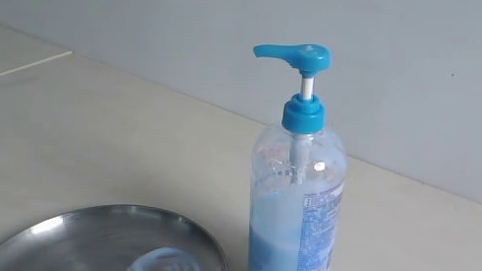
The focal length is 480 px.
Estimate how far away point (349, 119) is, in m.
0.717
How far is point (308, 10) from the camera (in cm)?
66.3
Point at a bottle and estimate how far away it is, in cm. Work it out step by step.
Position in the image: (298, 160)
Edges: (251, 173), (344, 175)
Size in the image = √((344 - 251)² + (175 - 173)²) = 93 px
True size ≈ 8.3 cm
Depth = focal length · true size / size in the image = 480 · 8.3 / 93 = 42.8 cm
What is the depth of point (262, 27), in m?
0.718
